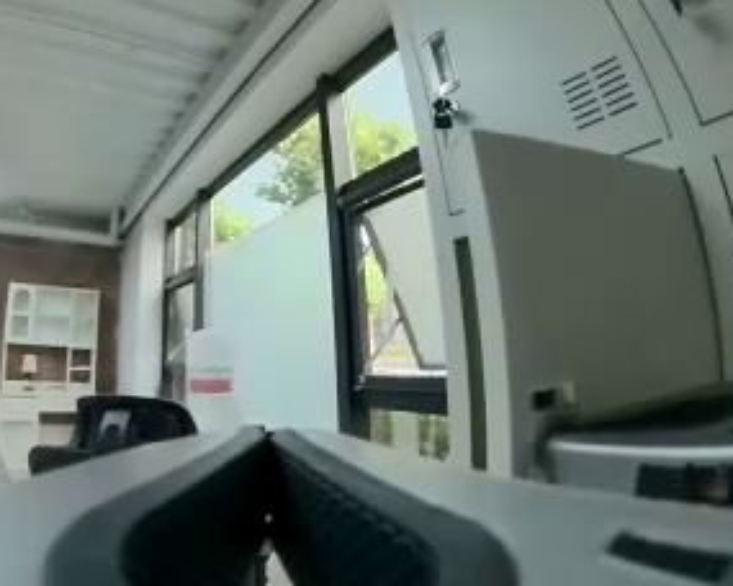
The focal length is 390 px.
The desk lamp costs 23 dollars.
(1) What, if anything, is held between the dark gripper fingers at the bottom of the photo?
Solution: The gripper doesn't appear to be holding anything.
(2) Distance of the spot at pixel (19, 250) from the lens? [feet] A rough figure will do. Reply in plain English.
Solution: Looks like 10ft.
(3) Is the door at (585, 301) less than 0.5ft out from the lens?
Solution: no
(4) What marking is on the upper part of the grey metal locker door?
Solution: It has two columns of short, dark, slanted vent slots.
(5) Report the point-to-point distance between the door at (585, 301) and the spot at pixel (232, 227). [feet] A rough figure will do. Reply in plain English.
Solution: Estimated: 9ft.
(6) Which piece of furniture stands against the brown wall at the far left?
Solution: A white cabinet with shelves stands against the brown wall.
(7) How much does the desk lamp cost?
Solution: The desk lamp costs 23 dollars.
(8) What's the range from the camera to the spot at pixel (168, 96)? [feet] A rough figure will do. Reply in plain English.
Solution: 7ft, roughly.
